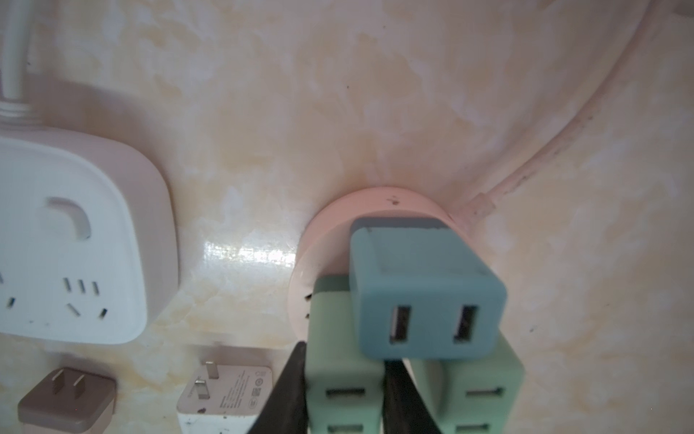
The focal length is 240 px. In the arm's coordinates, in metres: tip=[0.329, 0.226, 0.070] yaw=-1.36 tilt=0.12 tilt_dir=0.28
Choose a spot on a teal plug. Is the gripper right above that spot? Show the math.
Teal plug: at (424, 270)
Going straight down, the gripper lands at: (342, 356)
Error right in the picture ≈ 0.024 m
Error up in the picture ≈ 0.044 m
Picture right, in the arm's axes = (cos(yaw), sin(yaw)) = (cos(-1.36), sin(-1.36)) = (0.209, -0.978)
Picture up, in the arm's axes = (-sin(yaw), cos(yaw)) = (0.978, 0.209)
Move = error right × picture right + error up × picture up = 0.024 × (0.209, -0.978) + 0.044 × (0.978, 0.209) = (0.048, -0.014) m
Target = tip + move = (0.329, 0.226) + (0.048, -0.014) = (0.377, 0.212) m
Distance to move = √(0.048² + (-0.014)²) = 0.050 m
Lined up (within 0.02 m)? 0.050 ≥ 0.02, so no
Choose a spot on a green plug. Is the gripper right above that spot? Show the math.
Green plug: at (330, 322)
Going straight down, the gripper lands at: (342, 356)
Error right in the picture ≈ -0.004 m
Error up in the picture ≈ 0.017 m
Picture right, in the arm's axes = (cos(yaw), sin(yaw)) = (cos(-1.36), sin(-1.36)) = (0.209, -0.978)
Picture up, in the arm's axes = (-sin(yaw), cos(yaw)) = (0.978, 0.209)
Move = error right × picture right + error up × picture up = -0.004 × (0.209, -0.978) + 0.017 × (0.978, 0.209) = (0.016, 0.007) m
Target = tip + move = (0.329, 0.226) + (0.016, 0.007) = (0.345, 0.233) m
Distance to move = √(0.016² + 0.007²) = 0.017 m
Lined up (within 0.02 m)? 0.017 < 0.02, so yes
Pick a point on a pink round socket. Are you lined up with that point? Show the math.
Pink round socket: at (326, 241)
Going straight down, the gripper lands at: (342, 356)
Error right in the picture ≈ -0.007 m
Error up in the picture ≈ 0.034 m
Picture right, in the arm's axes = (cos(yaw), sin(yaw)) = (cos(-1.36), sin(-1.36)) = (0.209, -0.978)
Picture up, in the arm's axes = (-sin(yaw), cos(yaw)) = (0.978, 0.209)
Move = error right × picture right + error up × picture up = -0.007 × (0.209, -0.978) + 0.034 × (0.978, 0.209) = (0.032, 0.014) m
Target = tip + move = (0.329, 0.226) + (0.032, 0.014) = (0.361, 0.240) m
Distance to move = √(0.032² + 0.014²) = 0.035 m
Lined up (within 0.02 m)? 0.035 ≥ 0.02, so no
